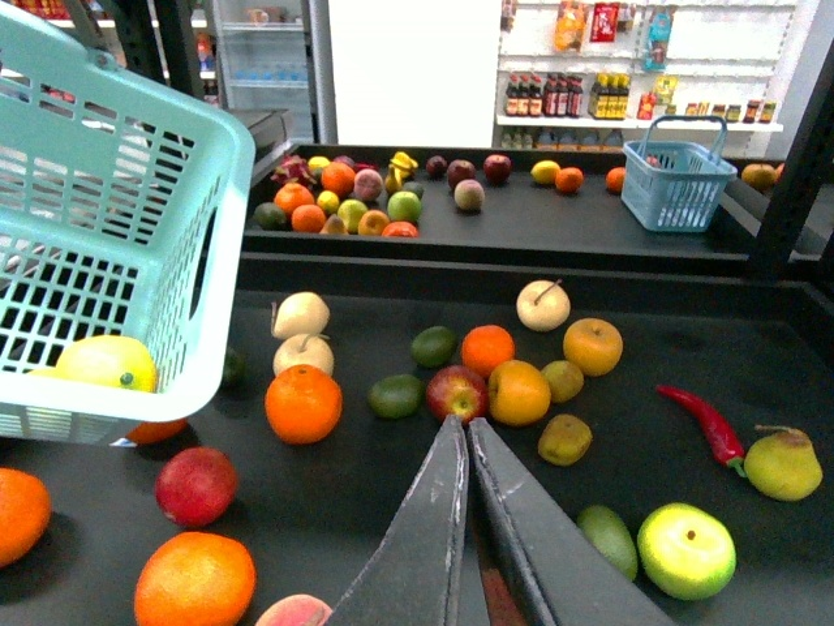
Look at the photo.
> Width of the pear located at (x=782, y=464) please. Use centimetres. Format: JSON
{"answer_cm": 7}
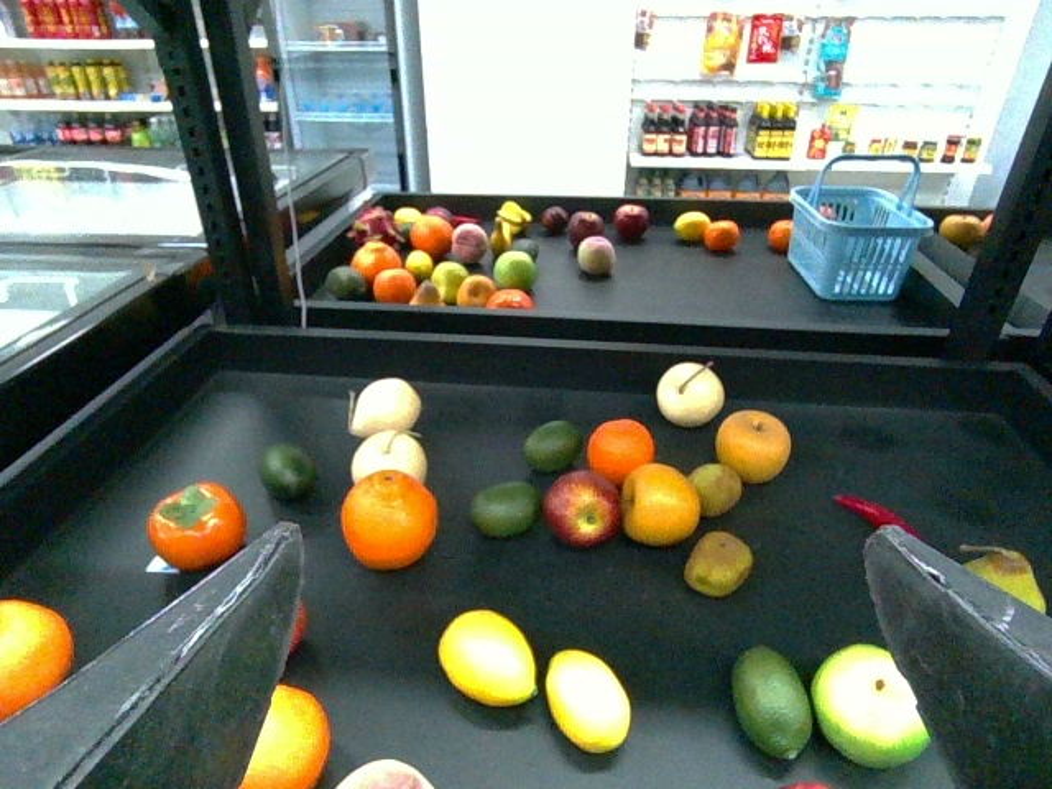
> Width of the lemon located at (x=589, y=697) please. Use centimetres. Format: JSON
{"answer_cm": 6}
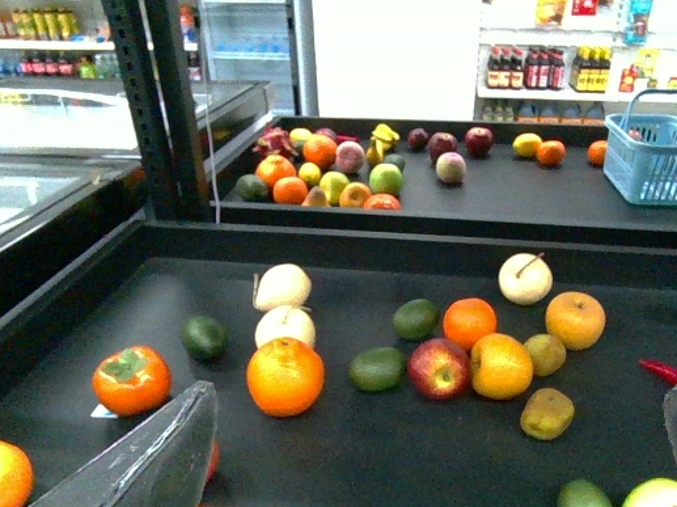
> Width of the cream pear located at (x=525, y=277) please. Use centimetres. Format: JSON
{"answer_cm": 9}
